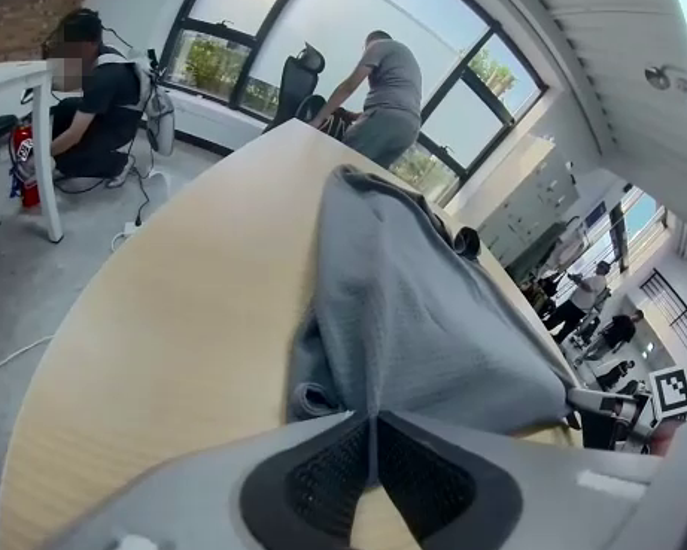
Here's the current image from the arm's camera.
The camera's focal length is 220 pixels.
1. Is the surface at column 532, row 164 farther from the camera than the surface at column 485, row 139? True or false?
False.
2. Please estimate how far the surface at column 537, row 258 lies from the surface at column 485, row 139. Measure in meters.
1.7 meters.
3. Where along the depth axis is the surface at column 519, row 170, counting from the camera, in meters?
1.7 meters.
